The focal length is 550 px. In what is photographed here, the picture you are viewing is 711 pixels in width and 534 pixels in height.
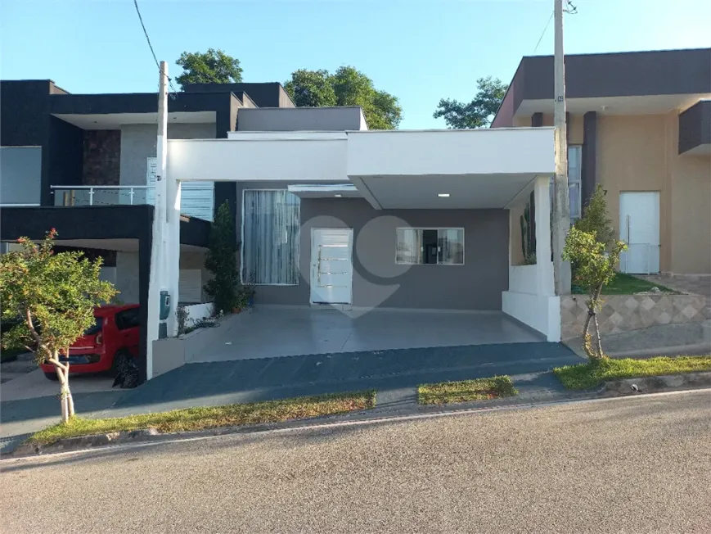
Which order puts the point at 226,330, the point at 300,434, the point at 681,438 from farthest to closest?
1. the point at 226,330
2. the point at 300,434
3. the point at 681,438

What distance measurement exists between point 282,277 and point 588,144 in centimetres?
926

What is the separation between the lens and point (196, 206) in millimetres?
15206

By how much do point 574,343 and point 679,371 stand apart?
2133mm

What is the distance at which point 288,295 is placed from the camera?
15814 millimetres

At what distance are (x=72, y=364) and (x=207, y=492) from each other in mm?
6360

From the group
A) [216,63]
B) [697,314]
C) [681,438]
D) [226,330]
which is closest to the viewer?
[681,438]

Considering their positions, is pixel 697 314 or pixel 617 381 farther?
pixel 697 314

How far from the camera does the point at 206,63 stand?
3413 centimetres

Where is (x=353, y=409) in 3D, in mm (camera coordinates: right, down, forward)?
(-22, 1889, 7227)

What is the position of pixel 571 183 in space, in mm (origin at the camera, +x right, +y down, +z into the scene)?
(5981, -2322, 15121)

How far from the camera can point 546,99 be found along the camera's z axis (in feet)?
46.7

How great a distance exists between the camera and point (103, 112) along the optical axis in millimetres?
14802

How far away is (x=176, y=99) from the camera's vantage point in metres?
14.3

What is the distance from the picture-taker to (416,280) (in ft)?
50.7

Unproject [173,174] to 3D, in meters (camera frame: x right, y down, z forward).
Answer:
(-3.65, -1.86, 10.92)

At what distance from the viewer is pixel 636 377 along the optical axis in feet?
24.4

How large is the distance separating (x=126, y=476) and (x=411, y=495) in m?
2.99

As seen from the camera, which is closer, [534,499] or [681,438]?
[534,499]

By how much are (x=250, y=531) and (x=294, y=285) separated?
468 inches

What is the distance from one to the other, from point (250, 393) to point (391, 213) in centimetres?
839

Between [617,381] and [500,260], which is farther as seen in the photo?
[500,260]

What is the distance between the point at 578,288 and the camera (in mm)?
10950
